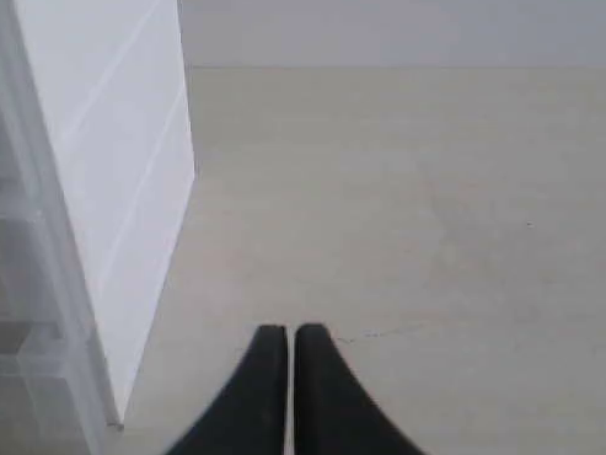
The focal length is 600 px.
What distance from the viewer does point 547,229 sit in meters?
0.44

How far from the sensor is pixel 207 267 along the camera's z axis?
1.314 ft

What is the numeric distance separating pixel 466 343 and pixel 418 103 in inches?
12.23

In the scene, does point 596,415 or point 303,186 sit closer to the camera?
point 596,415

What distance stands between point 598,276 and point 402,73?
33.6cm

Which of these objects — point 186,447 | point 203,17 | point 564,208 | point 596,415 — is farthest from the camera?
point 203,17

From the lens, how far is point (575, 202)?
0.46m

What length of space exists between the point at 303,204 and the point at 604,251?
0.21 metres

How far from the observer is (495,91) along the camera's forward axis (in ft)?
2.03

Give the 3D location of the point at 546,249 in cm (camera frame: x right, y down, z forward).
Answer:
(16.6, 1.5, 41.8)

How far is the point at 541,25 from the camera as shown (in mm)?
635

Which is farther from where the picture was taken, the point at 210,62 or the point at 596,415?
the point at 210,62

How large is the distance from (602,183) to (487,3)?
0.24 m

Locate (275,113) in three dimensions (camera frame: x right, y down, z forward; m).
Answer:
(-0.026, -0.109, 0.576)

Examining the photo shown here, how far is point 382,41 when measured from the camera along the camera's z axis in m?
0.64

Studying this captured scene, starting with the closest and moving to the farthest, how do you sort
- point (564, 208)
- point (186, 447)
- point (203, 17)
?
point (186, 447) → point (564, 208) → point (203, 17)

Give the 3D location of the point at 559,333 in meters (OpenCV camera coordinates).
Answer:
(0.149, 0.061, 0.357)

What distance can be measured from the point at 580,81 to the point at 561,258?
313 mm

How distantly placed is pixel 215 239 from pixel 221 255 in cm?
1.9

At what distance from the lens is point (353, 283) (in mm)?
389

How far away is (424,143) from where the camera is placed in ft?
1.75

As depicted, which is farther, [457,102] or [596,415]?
[457,102]

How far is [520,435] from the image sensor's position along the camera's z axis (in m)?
0.30
